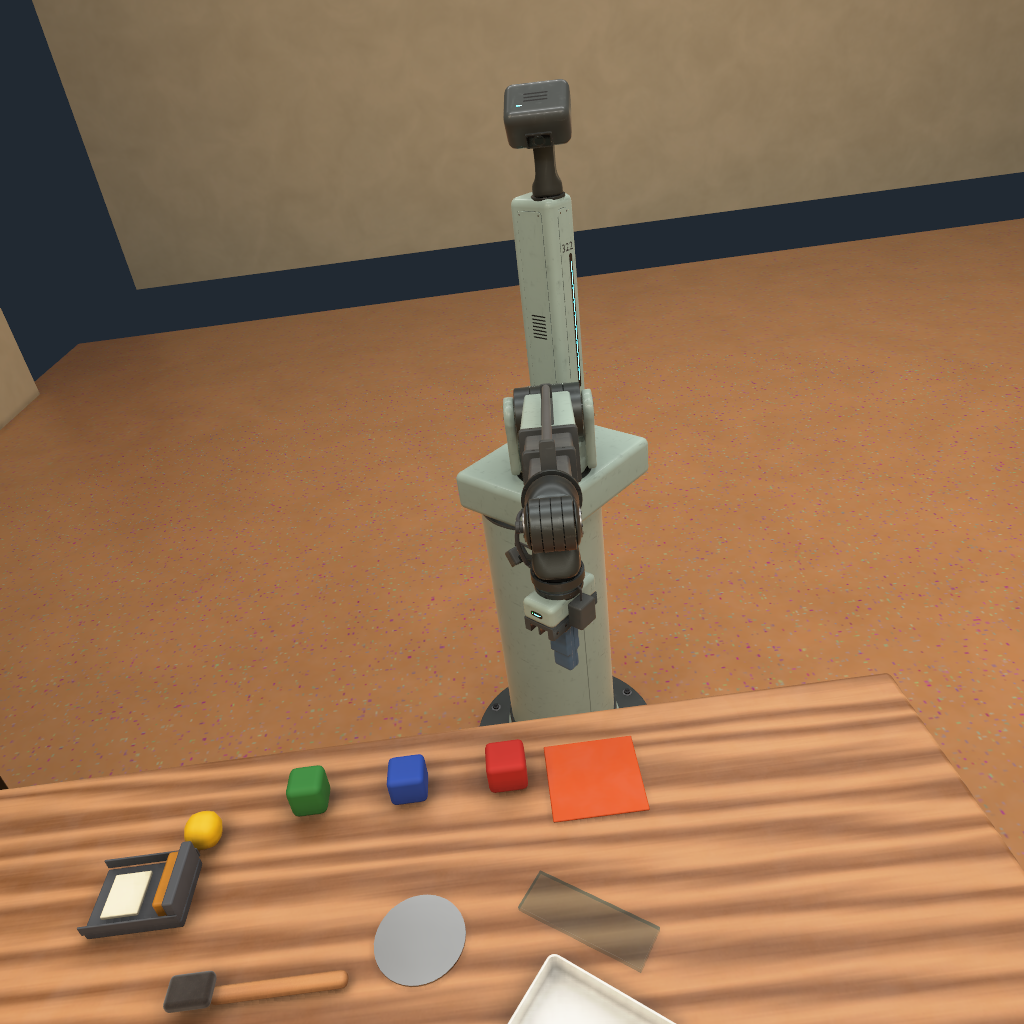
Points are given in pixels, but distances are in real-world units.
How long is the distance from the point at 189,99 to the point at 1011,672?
691.4 cm

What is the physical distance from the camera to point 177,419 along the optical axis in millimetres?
4476

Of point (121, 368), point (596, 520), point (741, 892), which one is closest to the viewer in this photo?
point (741, 892)

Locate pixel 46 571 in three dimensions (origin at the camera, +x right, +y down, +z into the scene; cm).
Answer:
(-189.3, 24.2, 325.5)

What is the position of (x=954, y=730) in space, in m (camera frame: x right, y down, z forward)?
(1.148, 0.567, 2.077)

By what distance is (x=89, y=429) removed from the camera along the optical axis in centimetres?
449.7

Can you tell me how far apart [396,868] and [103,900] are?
0.377 m

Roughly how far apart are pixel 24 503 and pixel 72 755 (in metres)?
1.923

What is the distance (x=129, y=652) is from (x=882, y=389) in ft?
11.207

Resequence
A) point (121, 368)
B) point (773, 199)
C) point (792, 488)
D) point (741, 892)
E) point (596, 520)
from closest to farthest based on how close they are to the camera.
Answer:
point (741, 892) < point (596, 520) < point (792, 488) < point (121, 368) < point (773, 199)

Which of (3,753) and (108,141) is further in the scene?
(108,141)

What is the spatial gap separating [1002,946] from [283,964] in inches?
31.85

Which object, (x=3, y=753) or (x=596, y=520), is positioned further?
(x=3, y=753)

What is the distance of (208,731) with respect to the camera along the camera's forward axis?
2.380m

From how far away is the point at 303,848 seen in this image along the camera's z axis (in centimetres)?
107.8

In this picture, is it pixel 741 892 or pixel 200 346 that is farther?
pixel 200 346

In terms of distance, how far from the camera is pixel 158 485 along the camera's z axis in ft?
12.477

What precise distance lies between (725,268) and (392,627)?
4169 millimetres

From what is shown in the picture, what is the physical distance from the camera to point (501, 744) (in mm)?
1128

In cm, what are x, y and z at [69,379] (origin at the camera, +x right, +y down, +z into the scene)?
(-291.6, -87.3, 527.5)

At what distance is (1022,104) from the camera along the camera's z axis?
22.577ft

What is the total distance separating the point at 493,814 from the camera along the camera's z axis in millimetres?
1089

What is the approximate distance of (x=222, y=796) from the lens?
3.835 ft
